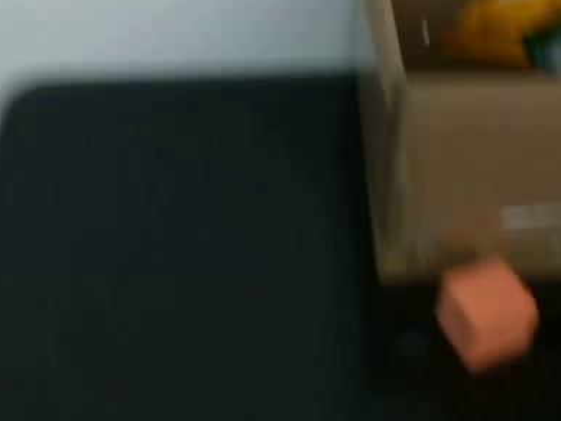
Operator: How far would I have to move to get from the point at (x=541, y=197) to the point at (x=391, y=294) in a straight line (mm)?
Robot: 103
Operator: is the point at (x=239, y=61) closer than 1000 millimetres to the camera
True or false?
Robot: true
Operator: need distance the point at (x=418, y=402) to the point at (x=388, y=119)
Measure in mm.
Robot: 144
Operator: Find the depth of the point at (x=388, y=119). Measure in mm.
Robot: 410
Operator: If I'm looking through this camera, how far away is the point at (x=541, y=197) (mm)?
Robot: 431
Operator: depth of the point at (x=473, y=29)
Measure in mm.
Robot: 462
